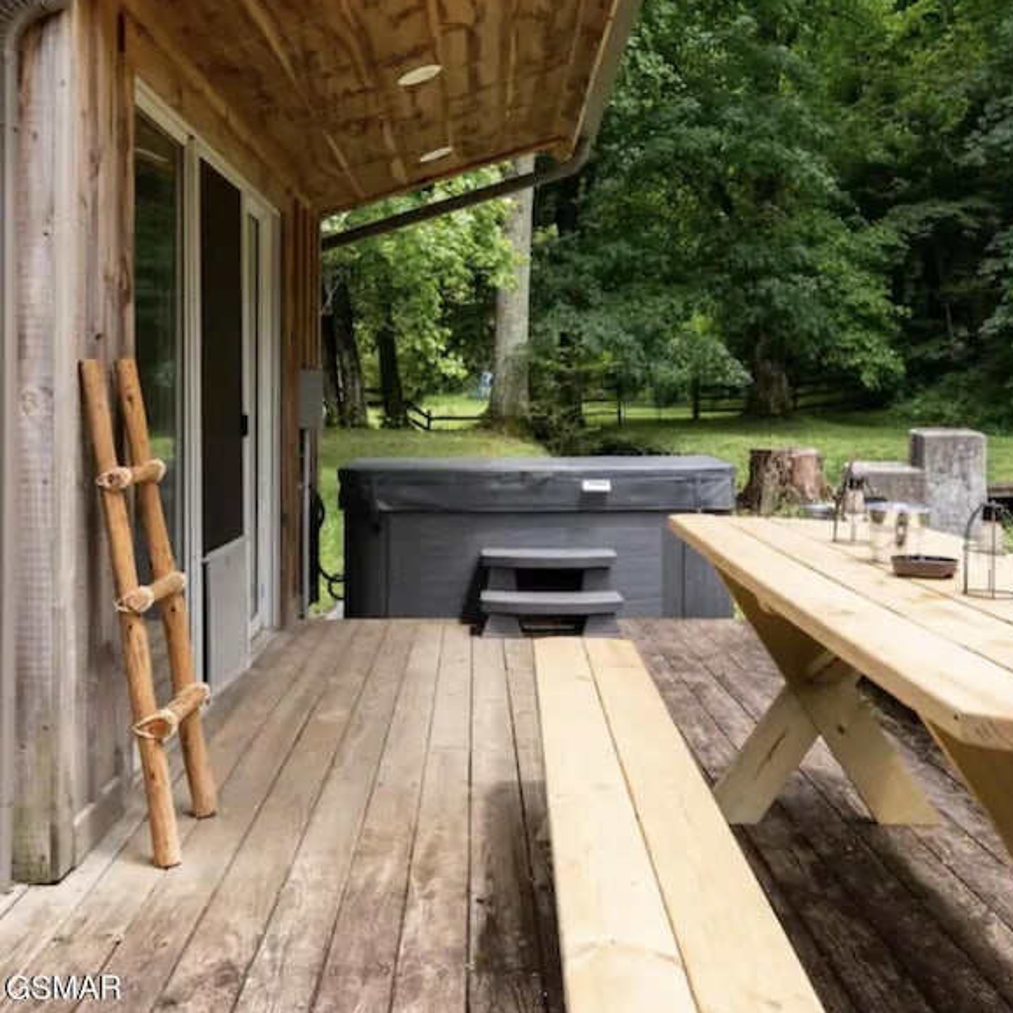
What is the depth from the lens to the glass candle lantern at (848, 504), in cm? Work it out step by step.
Edges: (851, 463), (851, 544)
Actual span across the view ≈ 21.2 cm
Apparent span = 544 - 463 = 81 px
Focal length ≈ 1160 px
Depth = focal length * actual span / apparent span = 1160 * 21.2 / 81 = 303.6 cm
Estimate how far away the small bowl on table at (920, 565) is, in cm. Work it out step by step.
Edges: (891, 564), (958, 568)
Actual span across the view ≈ 13.5 cm
Apparent span = sqrt((958 - 891)^2 + (568 - 564)^2) = 67 px
Depth = focal length * actual span / apparent span = 1160 * 13.5 / 67 = 233.7 cm
